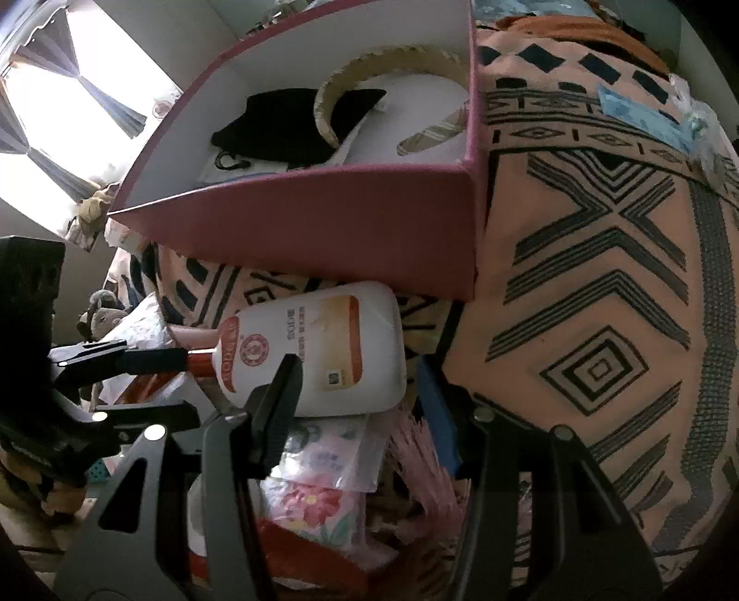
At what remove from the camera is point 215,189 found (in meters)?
0.09

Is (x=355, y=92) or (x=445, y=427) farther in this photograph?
(x=355, y=92)

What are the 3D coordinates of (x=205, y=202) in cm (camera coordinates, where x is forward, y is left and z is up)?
(10.4, 6.4, 3.7)

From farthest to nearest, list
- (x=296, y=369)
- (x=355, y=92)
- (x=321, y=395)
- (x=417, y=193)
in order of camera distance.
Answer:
(x=355, y=92) > (x=321, y=395) > (x=296, y=369) > (x=417, y=193)

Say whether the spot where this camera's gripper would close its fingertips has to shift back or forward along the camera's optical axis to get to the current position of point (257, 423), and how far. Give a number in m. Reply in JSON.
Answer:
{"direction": "back", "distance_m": 0.055}

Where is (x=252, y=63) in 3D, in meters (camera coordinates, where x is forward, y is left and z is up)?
(0.242, 0.127, 0.272)

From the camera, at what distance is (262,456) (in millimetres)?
64

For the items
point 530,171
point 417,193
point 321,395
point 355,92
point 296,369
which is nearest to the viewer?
point 417,193

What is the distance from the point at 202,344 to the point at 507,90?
335 millimetres

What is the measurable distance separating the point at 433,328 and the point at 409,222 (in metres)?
0.08

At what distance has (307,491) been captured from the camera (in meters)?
0.10

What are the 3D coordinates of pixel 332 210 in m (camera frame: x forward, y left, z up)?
(0.089, 0.008, 0.026)

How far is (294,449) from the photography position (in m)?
0.13

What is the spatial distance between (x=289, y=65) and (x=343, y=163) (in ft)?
0.58

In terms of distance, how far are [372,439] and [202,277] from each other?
0.704 ft

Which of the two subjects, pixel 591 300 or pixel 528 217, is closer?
pixel 591 300

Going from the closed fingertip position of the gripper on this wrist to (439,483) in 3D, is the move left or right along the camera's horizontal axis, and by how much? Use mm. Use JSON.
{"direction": "right", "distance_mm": 38}

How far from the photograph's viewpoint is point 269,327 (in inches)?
5.98

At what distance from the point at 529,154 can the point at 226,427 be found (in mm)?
224

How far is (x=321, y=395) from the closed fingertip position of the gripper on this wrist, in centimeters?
2.3

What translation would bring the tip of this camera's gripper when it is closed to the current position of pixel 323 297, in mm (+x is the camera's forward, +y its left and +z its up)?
(19, 20, 33)

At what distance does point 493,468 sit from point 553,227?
0.14 meters

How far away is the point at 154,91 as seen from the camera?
146.5cm

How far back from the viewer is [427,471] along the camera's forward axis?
0.382 feet

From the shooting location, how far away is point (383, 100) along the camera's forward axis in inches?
8.71

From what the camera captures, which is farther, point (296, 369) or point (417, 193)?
point (296, 369)

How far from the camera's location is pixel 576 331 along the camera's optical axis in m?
0.12
